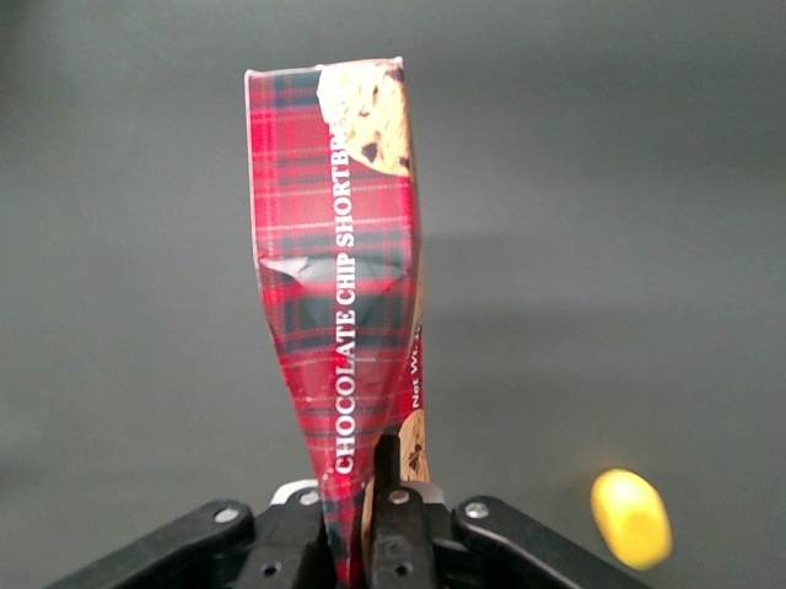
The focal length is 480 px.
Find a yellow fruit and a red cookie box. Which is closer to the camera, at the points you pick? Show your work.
Yellow fruit: pixel (630, 517), depth ~ 40.2 cm
Red cookie box: pixel (342, 295), depth ~ 10.1 cm
Depths: 10.1 < 40.2
Answer: red cookie box
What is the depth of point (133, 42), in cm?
41.7
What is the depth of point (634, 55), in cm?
39.4
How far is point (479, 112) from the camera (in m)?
0.41
